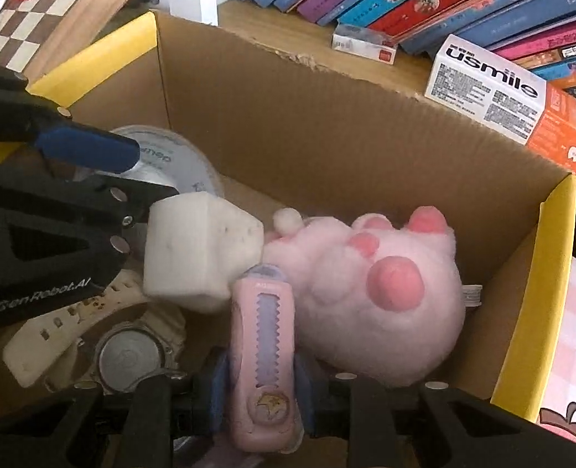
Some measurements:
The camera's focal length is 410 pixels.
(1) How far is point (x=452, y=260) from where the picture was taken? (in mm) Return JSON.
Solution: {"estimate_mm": 180}
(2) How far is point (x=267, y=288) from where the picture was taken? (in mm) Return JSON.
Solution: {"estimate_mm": 152}
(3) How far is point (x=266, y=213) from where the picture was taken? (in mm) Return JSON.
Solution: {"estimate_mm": 257}
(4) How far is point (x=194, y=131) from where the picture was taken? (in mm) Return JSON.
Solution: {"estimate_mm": 255}
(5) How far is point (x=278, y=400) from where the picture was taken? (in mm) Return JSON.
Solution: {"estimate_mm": 125}
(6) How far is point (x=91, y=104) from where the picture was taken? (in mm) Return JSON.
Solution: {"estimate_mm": 198}
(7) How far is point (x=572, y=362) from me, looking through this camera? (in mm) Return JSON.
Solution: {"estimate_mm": 217}
